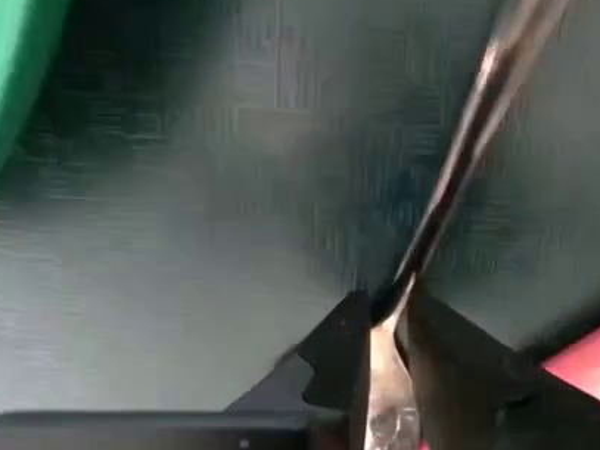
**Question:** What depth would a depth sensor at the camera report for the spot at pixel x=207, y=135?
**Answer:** Its depth is about 110 millimetres.

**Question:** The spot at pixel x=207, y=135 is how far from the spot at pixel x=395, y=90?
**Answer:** I'd say 43 millimetres.

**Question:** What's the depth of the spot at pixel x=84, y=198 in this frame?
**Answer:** The depth is 121 millimetres.

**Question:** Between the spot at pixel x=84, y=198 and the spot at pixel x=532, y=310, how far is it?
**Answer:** Approximately 110 millimetres.

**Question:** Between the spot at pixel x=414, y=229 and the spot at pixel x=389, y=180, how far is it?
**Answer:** About 12 millimetres apart.

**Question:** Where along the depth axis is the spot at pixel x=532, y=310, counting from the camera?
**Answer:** The depth is 106 millimetres.

